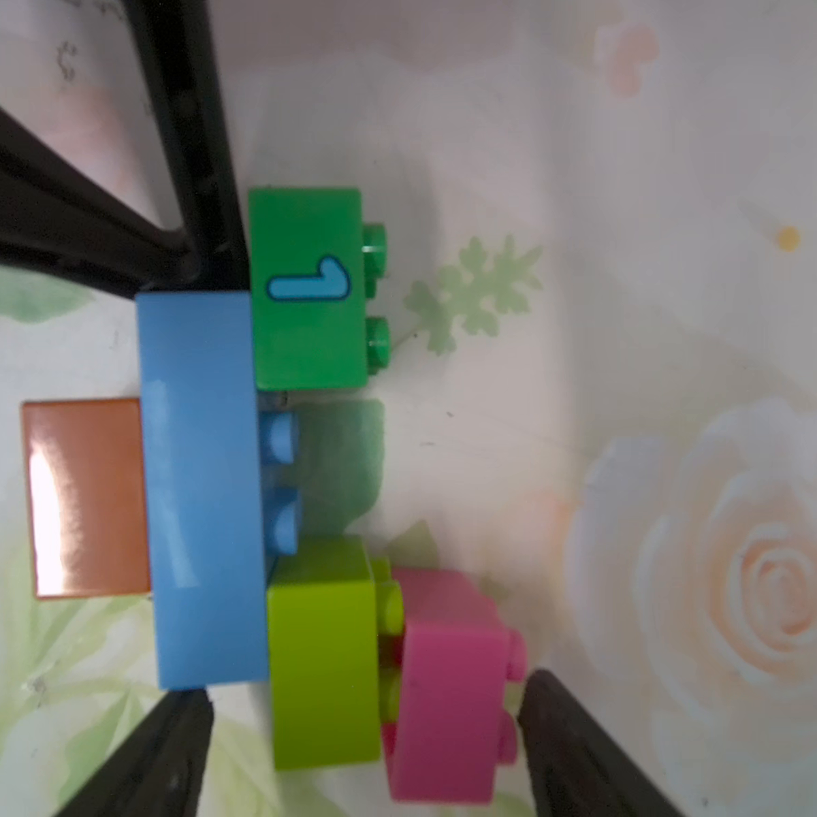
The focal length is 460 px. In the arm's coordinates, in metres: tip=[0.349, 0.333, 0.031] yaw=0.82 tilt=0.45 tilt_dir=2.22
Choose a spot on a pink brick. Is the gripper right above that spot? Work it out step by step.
Pink brick: pixel (447, 741)
Spot straight below the gripper: (368, 688)
Offset right in the picture ≈ 0.014 m
Offset up in the picture ≈ -0.003 m
Picture right, in the arm's axes = (cos(yaw), sin(yaw)) = (cos(0.82), sin(0.82)) = (0.682, 0.731)
Picture up, in the arm's axes = (-sin(yaw), cos(yaw)) = (-0.731, 0.682)
Move = offset right × picture right + offset up × picture up = 0.014 × (0.682, 0.731) + (-0.003) × (-0.731, 0.682) = (0.012, 0.008) m
Target = tip + move = (0.349, 0.333) + (0.012, 0.008) = (0.361, 0.341) m
Length of the move = √(0.012² + 0.008²) = 0.014 m
Lined up (within 0.02 m)? 0.014 < 0.02, so yes
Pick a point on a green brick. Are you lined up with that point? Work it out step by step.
Green brick: pixel (333, 594)
Spot straight below the gripper: (368, 688)
Offset right in the picture ≈ -0.008 m
Offset up in the picture ≈ 0.023 m
Picture right, in the arm's axes = (cos(yaw), sin(yaw)) = (cos(0.82), sin(0.82)) = (0.682, 0.731)
Picture up, in the arm's axes = (-sin(yaw), cos(yaw)) = (-0.731, 0.682)
Move = offset right × picture right + offset up × picture up = -0.008 × (0.682, 0.731) + 0.023 × (-0.731, 0.682) = (-0.022, 0.010) m
Target = tip + move = (0.349, 0.333) + (-0.022, 0.010) = (0.327, 0.343) m
Length of the move = √((-0.022)² + 0.010²) = 0.024 m
Lined up (within 0.02 m)? 0.024 ≥ 0.02, so no
